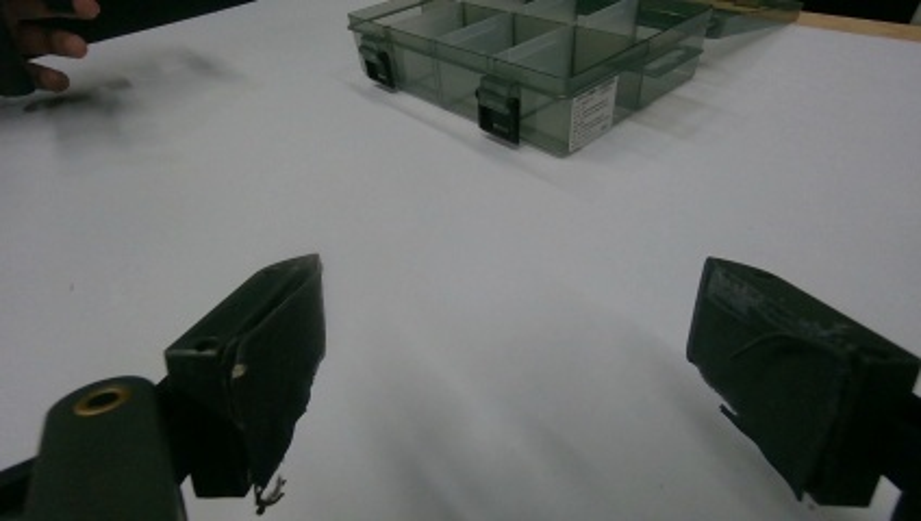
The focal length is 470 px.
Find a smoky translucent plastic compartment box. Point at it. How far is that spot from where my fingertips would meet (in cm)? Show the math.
Where the fingertips would meet: at (497, 287), depth ≈ 11.2 cm
Smoky translucent plastic compartment box: at (554, 46), depth ≈ 26.1 cm
Forward = object depth − fingertip depth = 26.1 − 11.2 = 14.9 cm
Right of the fingertips ≈ 4.4 cm
Down from the fingertips ≈ -12.5 cm
Distance = √(forward² + right² + down²) = √(14.9² + 4.4² + (-12.5)²) = 19.9 cm
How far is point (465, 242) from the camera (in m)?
0.199
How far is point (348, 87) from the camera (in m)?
0.337
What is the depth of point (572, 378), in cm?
14.6
